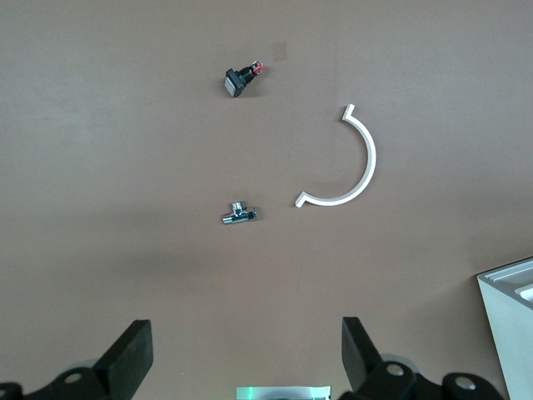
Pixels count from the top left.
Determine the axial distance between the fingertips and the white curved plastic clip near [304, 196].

40.7 centimetres

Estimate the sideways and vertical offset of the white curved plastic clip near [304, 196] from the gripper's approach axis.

Right: 7.1 centimetres, up: 4.0 centimetres

